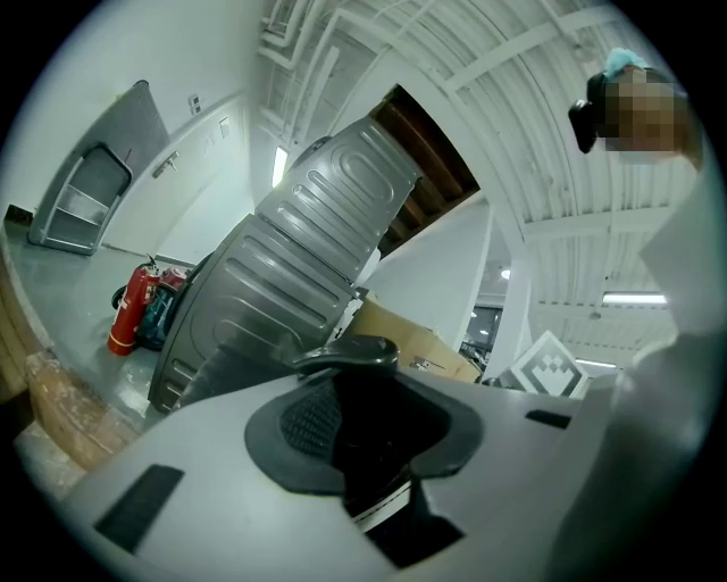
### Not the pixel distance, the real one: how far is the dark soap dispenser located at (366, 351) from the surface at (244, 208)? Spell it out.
Four hundred forty-two centimetres.

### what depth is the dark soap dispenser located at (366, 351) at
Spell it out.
Nine centimetres.

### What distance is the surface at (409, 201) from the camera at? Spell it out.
One hundred seventy-two centimetres.

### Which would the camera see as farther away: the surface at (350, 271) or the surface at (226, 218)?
The surface at (226, 218).

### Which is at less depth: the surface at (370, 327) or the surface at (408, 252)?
The surface at (370, 327).

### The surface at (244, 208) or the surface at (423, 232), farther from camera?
The surface at (244, 208).

